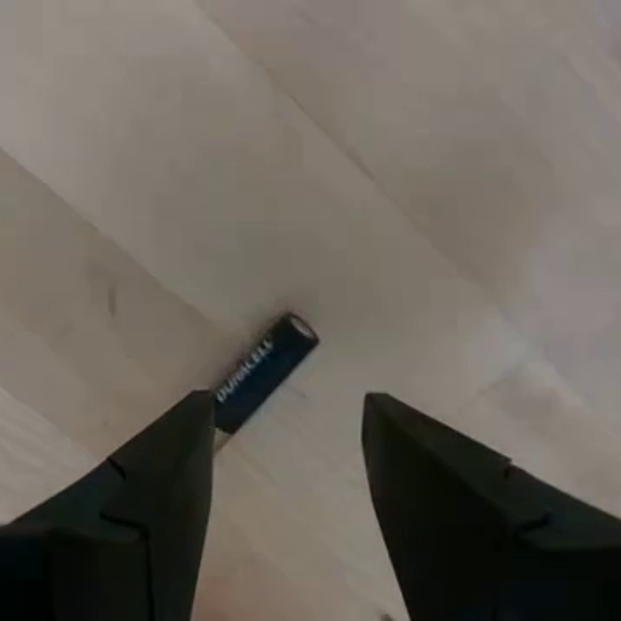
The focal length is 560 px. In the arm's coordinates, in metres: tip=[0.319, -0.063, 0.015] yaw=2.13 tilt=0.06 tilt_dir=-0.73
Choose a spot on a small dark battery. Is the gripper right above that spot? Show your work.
Small dark battery: pixel (263, 366)
Going straight down, the gripper lands at: (291, 363)
Offset right in the picture ≈ -0.006 m
Offset up in the picture ≈ -0.001 m
Picture right, in the arm's axes = (cos(yaw), sin(yaw)) = (cos(2.13), sin(2.13)) = (-0.531, 0.848)
Picture up, in the arm's axes = (-sin(yaw), cos(yaw)) = (-0.848, -0.531)
Move = offset right × picture right + offset up × picture up = -0.006 × (-0.531, 0.848) + (-0.001) × (-0.848, -0.531) = (0.004, -0.005) m
Target = tip + move = (0.319, -0.063) + (0.004, -0.005) = (0.323, -0.068) m
Distance to move = √(0.004² + (-0.005)²) = 0.006 m
Lined up (within 0.02 m)? 0.006 < 0.02, so yes
